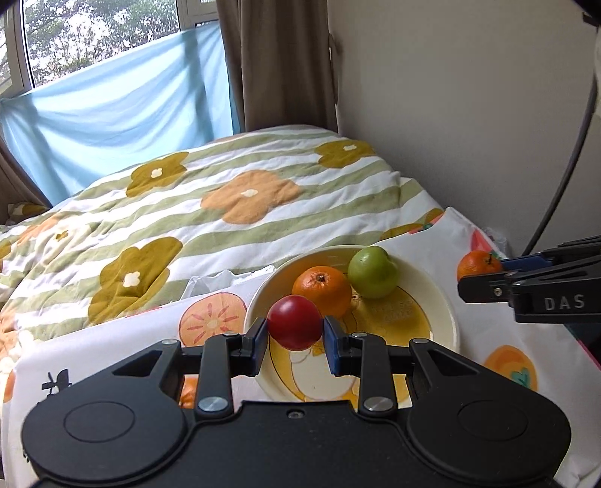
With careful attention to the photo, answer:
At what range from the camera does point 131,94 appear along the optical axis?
3.423 feet

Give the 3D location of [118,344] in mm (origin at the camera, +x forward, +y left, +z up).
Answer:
(274, 211, -99)

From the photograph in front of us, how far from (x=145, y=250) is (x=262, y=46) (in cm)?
103.7

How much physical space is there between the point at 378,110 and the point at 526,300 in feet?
3.80

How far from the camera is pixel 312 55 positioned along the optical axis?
1.10 metres

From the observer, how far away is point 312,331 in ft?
0.47

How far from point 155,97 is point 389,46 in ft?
3.65

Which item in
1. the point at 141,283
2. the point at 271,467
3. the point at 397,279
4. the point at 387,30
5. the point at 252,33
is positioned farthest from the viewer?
the point at 252,33

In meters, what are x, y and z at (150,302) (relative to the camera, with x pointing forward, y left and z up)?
(0.526, 0.304, -0.087)

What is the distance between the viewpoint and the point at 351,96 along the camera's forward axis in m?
1.13

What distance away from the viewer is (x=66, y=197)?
1.17 m

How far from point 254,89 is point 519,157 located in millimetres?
1142

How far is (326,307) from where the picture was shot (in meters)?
0.26

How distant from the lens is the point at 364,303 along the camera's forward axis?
289 mm

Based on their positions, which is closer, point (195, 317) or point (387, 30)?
point (195, 317)

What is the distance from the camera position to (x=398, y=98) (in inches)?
34.73

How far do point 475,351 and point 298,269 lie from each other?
0.21 metres

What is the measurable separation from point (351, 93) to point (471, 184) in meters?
0.72

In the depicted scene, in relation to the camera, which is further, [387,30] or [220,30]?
[220,30]

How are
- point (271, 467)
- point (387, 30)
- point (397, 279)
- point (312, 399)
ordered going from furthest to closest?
point (387, 30), point (397, 279), point (312, 399), point (271, 467)

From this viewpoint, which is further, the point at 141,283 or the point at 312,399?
the point at 141,283

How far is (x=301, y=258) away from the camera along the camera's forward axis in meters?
0.30

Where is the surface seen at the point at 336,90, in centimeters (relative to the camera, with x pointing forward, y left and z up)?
(121.6, -20.5, 85.8)
